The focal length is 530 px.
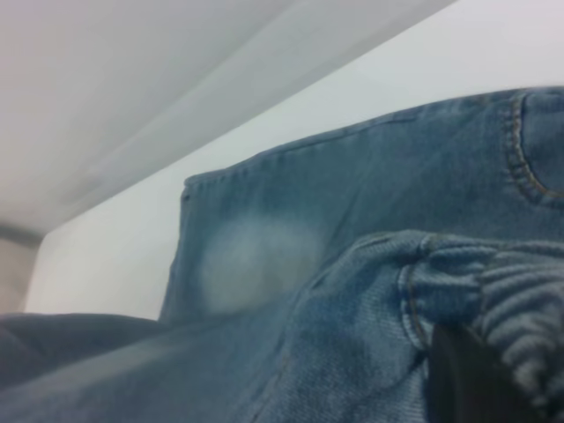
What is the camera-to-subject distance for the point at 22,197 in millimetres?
949

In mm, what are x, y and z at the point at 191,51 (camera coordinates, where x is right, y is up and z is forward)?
(-90, 174, 567)

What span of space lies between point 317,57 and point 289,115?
0.076 meters

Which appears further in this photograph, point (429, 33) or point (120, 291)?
point (120, 291)

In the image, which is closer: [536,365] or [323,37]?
[536,365]

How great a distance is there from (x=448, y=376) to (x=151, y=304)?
55.3 centimetres

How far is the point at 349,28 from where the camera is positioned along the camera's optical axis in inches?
20.11

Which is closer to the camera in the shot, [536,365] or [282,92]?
[536,365]

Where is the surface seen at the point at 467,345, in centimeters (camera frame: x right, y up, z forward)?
(3.8, -2.6, 10.8)

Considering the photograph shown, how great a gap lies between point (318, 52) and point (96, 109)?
0.303 metres

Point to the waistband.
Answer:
(520, 309)

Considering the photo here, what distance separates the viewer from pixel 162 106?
664mm

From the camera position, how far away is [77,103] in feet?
2.191

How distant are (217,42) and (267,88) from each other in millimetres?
80

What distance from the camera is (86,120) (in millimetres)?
704

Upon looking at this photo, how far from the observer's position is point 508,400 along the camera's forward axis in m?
0.090

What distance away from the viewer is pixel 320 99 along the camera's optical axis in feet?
1.588

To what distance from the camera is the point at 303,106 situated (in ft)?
1.646
